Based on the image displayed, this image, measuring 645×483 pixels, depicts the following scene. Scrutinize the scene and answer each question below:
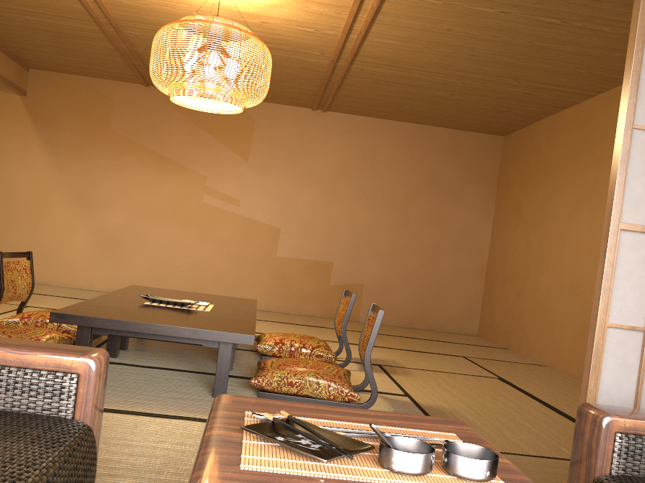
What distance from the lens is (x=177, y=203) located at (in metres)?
7.61

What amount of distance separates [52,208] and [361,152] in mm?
3728

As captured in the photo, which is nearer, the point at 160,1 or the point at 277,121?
the point at 160,1

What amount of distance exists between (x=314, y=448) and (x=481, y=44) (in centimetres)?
445

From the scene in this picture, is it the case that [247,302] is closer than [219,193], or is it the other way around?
[247,302]

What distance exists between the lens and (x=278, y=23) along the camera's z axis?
4933mm

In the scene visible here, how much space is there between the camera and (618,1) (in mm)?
3872

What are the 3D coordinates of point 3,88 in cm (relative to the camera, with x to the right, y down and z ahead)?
(-372, -179, 742)

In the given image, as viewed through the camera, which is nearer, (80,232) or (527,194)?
(527,194)

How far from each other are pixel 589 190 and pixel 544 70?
3.80 feet

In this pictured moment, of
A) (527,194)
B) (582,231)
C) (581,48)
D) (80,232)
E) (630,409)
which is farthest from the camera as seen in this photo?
(80,232)

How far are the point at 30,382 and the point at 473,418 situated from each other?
8.86 ft

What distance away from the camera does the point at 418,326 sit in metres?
7.89

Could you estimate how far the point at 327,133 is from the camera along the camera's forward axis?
25.5ft

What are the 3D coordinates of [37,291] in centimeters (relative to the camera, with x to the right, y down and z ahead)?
(-304, 53, 673)

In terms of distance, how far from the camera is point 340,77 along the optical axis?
617 centimetres

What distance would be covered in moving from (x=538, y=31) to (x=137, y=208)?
4917 millimetres

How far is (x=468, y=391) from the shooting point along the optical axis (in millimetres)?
4282

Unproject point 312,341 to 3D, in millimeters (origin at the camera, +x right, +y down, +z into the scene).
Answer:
(-75, 721, 4556)

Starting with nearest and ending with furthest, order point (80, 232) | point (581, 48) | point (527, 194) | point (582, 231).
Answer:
point (581, 48)
point (582, 231)
point (527, 194)
point (80, 232)

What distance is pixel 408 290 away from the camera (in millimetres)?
7875

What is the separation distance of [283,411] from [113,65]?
6498 mm

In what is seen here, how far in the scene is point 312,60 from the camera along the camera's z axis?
577 cm
